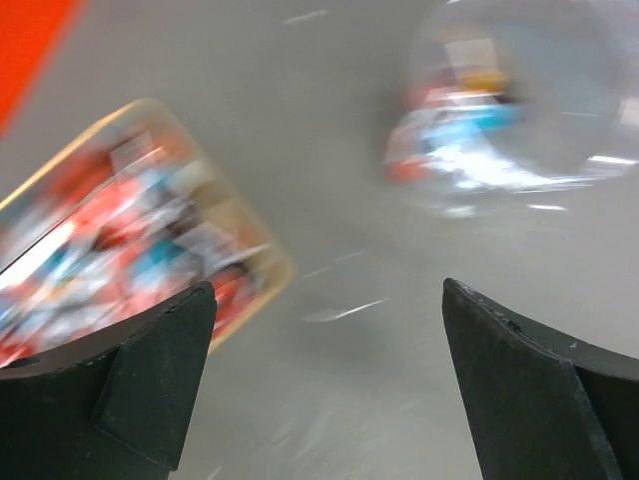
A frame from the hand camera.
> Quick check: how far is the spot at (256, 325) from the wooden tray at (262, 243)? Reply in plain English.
Estimated: 0.048 m.
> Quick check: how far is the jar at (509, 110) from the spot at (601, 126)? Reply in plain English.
Estimated: 0.057 m.
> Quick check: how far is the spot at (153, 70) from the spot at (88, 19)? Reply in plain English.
Estimated: 0.053 m.
